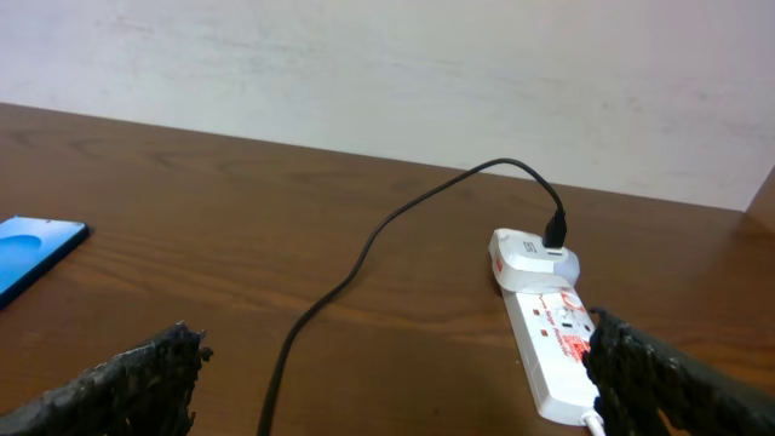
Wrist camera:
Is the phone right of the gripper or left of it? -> left
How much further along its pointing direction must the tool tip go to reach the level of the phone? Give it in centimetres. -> about 23.4 cm
